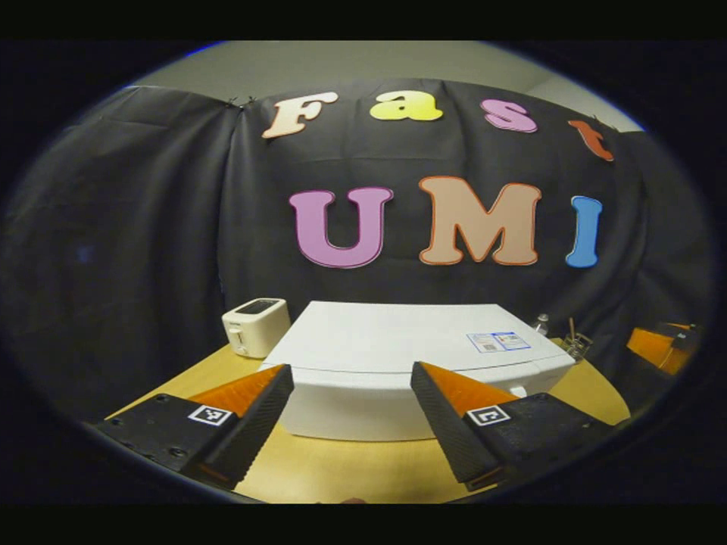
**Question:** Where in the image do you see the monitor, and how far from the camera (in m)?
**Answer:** This image doesn't seem to have a monitor in it.

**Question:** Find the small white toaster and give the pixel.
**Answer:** (254, 325)

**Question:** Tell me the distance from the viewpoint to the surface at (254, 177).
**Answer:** The surface at (254, 177) sits about 0.692 meters away.

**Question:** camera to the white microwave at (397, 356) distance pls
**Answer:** Depth: 0.266 meters.

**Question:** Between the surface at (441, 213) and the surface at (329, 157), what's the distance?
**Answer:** Estimated: 0.363 meters.

